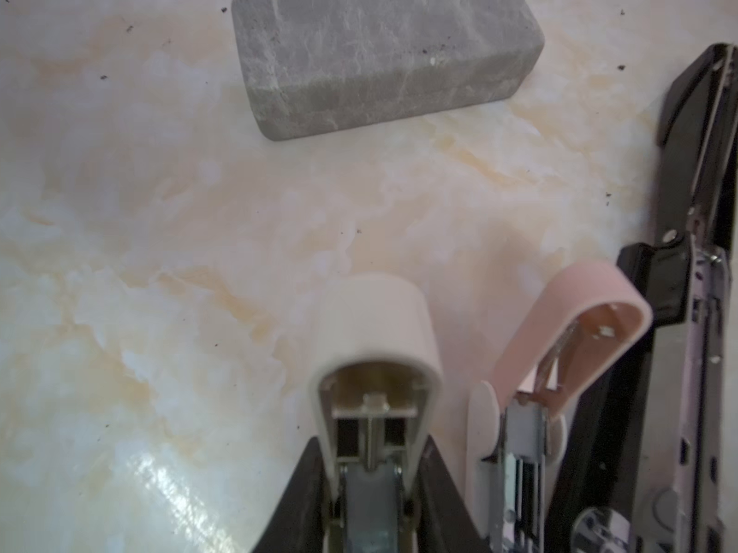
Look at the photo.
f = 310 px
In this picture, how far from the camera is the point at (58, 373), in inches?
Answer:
About 5.1 in
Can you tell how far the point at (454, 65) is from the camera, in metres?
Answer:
About 0.159 m
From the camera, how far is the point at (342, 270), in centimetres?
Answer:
About 15.3 cm
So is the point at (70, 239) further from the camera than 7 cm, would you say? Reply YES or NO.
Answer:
YES
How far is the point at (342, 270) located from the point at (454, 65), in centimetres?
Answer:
About 11.4 cm
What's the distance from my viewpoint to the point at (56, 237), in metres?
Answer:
About 0.147 m
